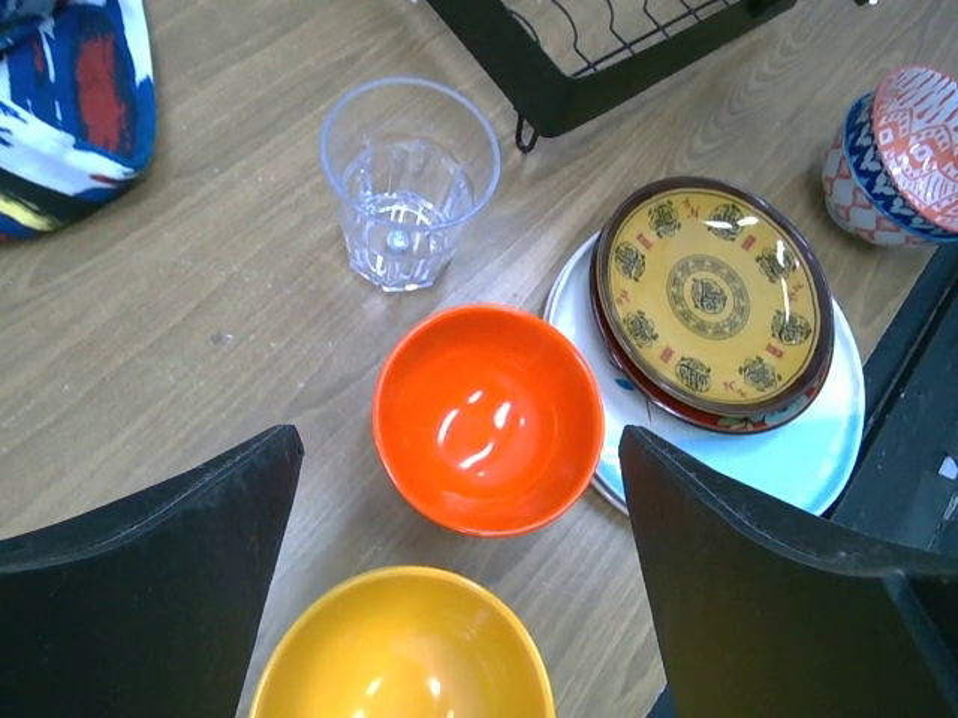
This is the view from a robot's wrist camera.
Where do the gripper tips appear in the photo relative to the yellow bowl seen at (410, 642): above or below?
Above.
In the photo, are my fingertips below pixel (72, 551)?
Nope.
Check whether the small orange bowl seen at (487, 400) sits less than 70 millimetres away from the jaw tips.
Nope.
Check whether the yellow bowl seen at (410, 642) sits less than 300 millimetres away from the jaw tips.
Yep.
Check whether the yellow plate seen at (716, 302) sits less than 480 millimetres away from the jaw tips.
Yep.
